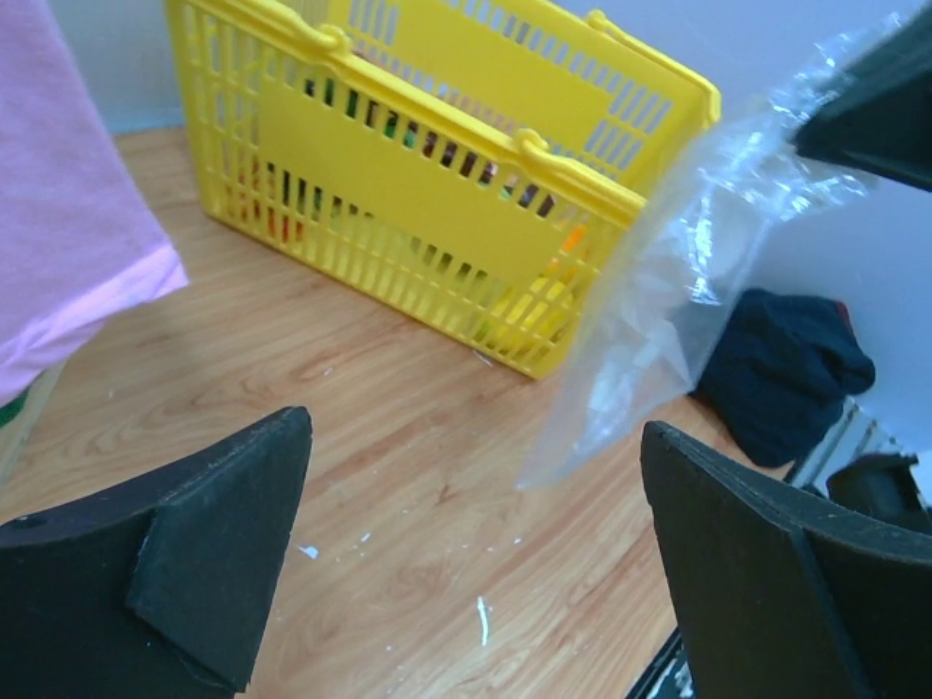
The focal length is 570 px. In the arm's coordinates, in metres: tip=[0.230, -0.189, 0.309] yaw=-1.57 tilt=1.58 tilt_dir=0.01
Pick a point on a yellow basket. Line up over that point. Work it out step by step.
Yellow basket: pixel (370, 146)
Going straight down, the gripper lands at: (320, 666)
Gap right in the picture ≈ -0.049 m, ignoring height (the point only appears right of the landing spot because of the viewpoint)
Gap up in the picture ≈ 0.311 m
Picture right, in the arm's axes = (cos(yaw), sin(yaw)) = (cos(-1.57), sin(-1.57)) = (0.001, -1.000)
Picture up, in the arm's axes = (-sin(yaw), cos(yaw)) = (1.000, 0.001)
Move = gap right × picture right + gap up × picture up = -0.049 × (0.001, -1.000) + 0.311 × (1.000, 0.001) = (0.311, 0.049) m
Target = tip + move = (0.230, -0.189) + (0.311, 0.049) = (0.541, -0.140) m
Distance to move = √(0.311² + 0.049²) = 0.315 m
Lined up to begin with (within 0.02 m)? 0.315 ≥ 0.02, so no
